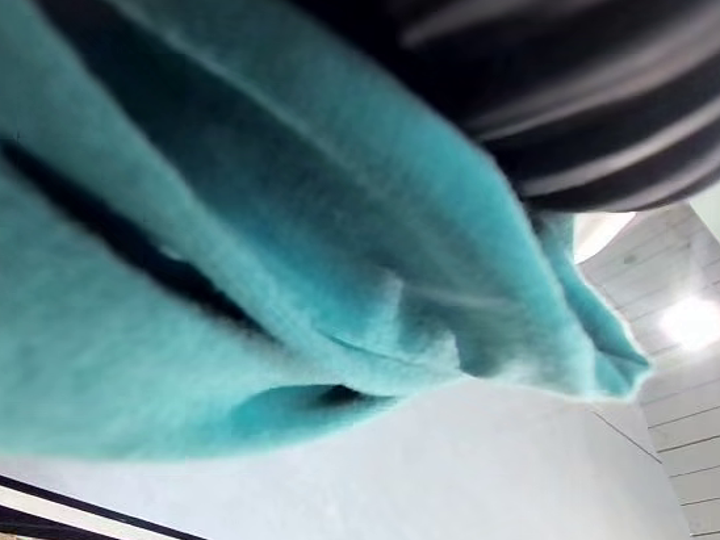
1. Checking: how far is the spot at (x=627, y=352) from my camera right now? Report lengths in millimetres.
68
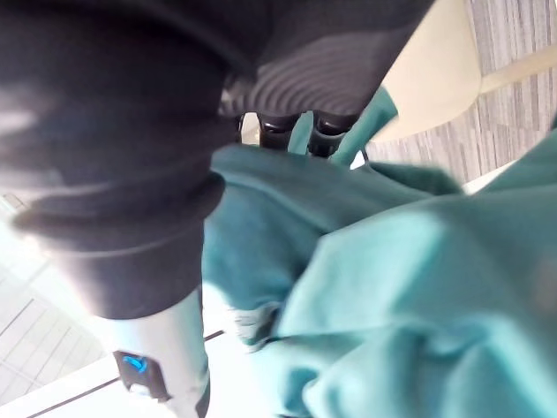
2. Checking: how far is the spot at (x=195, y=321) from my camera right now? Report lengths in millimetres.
73
